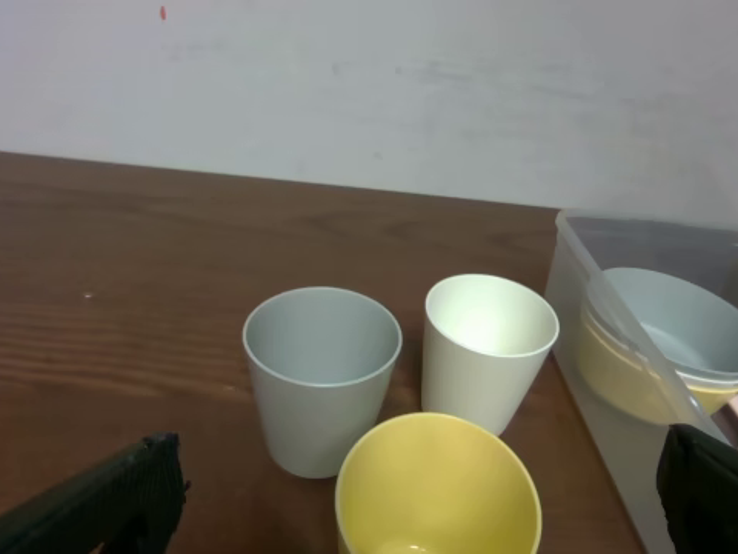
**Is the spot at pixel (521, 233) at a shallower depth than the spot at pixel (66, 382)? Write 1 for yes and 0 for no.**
0

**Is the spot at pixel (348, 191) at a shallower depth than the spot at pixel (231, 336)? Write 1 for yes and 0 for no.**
0

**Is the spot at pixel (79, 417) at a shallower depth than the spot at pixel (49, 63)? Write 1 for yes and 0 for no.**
1

